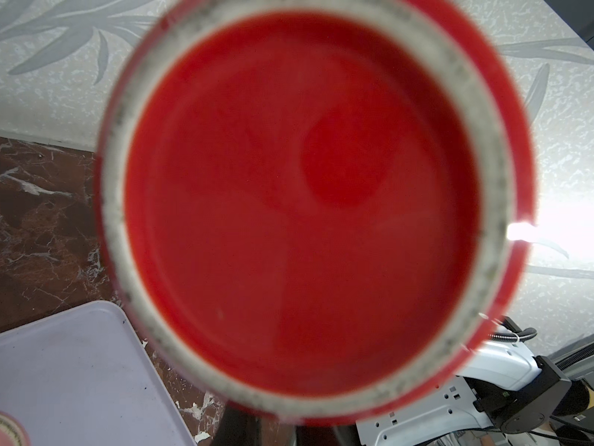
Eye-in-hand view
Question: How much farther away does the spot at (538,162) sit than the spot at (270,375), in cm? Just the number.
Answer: 54.7

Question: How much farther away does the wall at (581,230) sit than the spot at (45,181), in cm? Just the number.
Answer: 20.7

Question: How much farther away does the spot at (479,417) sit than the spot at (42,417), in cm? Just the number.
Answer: 12.4

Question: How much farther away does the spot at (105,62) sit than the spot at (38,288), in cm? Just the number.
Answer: 13.2

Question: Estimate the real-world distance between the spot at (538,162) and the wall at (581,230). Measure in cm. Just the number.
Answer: 17.3

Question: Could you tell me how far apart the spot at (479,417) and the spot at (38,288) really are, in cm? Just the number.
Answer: 63.8

